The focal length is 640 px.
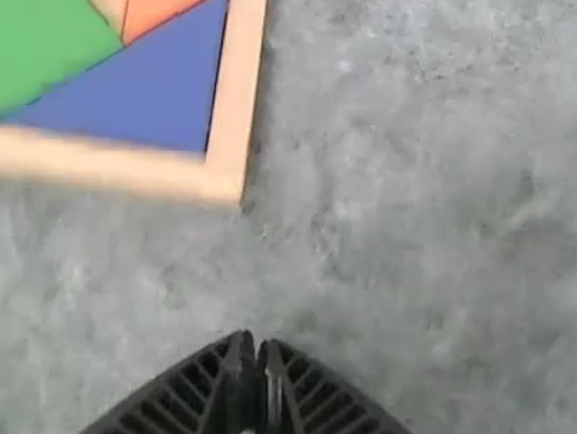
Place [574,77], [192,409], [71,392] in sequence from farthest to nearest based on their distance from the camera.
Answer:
[574,77], [71,392], [192,409]

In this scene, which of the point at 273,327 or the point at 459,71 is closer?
the point at 273,327

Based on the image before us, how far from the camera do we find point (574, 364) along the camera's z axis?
161mm

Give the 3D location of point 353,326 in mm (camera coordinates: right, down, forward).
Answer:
(16, 26, 154)

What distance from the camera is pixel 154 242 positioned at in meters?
0.153

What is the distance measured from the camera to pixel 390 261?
6.32 inches

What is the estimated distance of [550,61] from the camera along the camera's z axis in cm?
18.6

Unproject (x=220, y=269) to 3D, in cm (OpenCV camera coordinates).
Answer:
(-1.6, 1.3, 15.4)

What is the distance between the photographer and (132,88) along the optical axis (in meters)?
0.159

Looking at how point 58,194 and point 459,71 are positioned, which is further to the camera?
point 459,71

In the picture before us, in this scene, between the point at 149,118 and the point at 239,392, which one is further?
the point at 149,118

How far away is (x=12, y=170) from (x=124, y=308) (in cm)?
4.1

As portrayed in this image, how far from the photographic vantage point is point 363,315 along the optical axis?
6.11 inches

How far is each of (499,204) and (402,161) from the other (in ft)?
0.091

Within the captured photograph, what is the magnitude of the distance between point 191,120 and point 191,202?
0.020 m

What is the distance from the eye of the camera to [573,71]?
0.186 m

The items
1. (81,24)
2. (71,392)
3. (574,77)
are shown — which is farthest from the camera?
(574,77)

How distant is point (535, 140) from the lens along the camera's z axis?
17.7 centimetres

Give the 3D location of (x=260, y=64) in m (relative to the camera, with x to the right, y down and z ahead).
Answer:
(-0.007, -0.040, 0.172)

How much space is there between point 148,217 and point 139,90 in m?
0.032

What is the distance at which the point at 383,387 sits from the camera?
0.495ft

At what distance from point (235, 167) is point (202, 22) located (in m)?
0.040

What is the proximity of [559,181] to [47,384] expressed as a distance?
0.138 meters
